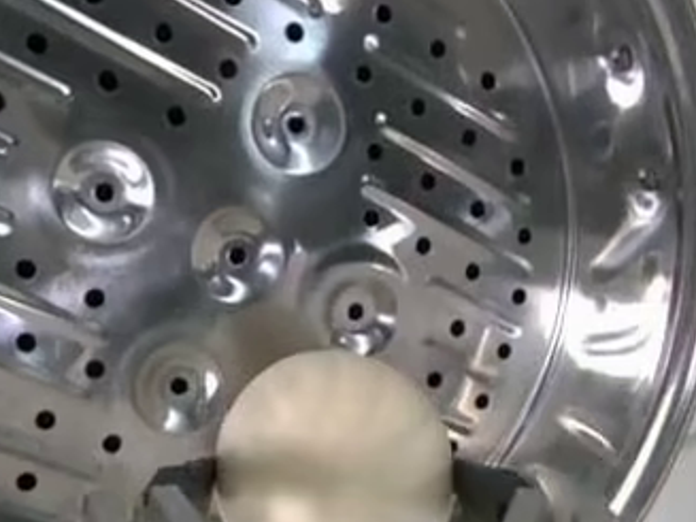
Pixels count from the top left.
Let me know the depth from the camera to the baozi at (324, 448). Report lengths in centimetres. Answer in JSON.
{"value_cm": 21.8}

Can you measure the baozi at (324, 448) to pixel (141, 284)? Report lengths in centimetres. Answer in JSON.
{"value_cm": 8.6}

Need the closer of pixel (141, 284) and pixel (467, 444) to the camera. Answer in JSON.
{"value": "pixel (141, 284)"}

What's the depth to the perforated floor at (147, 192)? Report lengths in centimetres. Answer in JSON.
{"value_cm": 23.9}

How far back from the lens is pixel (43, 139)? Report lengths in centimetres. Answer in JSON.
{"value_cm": 22.5}

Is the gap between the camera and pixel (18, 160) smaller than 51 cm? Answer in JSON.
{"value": true}

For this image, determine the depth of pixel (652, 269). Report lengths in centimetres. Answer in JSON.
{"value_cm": 25.6}

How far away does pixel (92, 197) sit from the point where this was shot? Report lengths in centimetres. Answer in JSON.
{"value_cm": 23.3}

